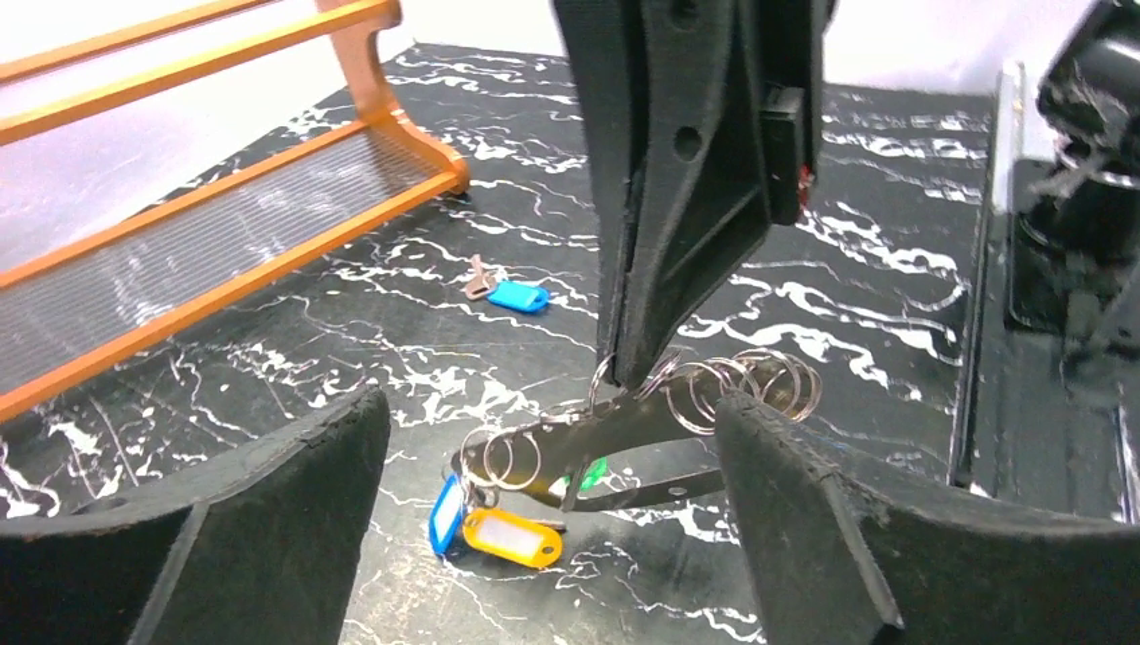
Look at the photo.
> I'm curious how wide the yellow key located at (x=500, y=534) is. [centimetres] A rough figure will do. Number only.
2
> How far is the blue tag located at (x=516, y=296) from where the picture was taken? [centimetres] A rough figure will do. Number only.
41
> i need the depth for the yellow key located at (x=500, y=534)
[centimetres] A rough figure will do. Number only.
27
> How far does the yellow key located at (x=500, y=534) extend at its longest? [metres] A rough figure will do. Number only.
0.05
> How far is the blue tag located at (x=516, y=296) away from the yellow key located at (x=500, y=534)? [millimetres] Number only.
184
